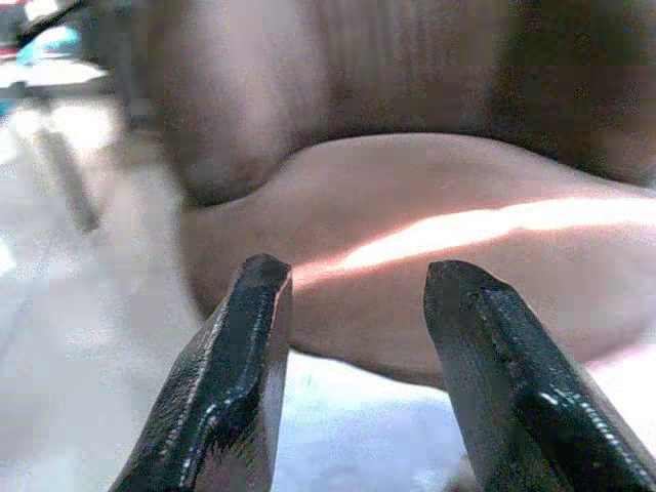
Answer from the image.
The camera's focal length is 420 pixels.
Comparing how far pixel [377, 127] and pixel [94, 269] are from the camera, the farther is pixel [94, 269].
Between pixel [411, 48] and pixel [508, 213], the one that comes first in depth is pixel [508, 213].
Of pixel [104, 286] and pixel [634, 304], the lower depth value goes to pixel [634, 304].
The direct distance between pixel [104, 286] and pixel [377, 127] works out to 0.710 meters.
